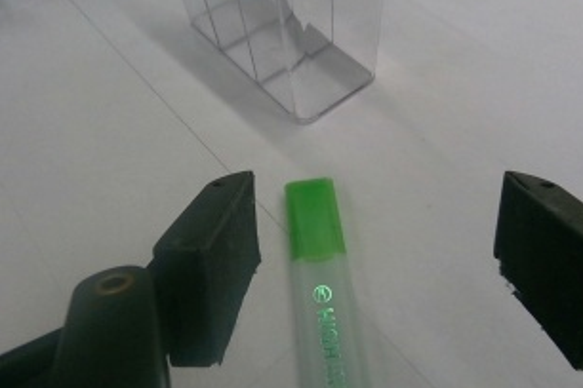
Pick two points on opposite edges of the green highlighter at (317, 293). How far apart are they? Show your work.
True size ~ 2.4 cm
Edges: (293, 296), (352, 290)
Apparent size = sqrt((352 - 293)**2 + (296 - 290)**2) = 59 px
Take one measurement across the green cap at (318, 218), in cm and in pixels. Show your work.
True size ~ 2.1 cm
Edges: (290, 222), (337, 217)
Apparent size = sqrt((337 - 290)**2 + (222 - 217)**2) = 47 px
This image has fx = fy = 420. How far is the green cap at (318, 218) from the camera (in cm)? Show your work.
Depth = focal length * true size / apparent size = 420 * 2.1 / 47 = 18.8 cm
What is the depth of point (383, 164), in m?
0.22
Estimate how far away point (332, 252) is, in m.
0.18
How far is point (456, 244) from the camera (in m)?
0.19
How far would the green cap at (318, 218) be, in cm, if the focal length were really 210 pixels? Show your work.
Depth = focal length * true size / apparent size = 210 * 2.1 / 47 = 9.4 cm
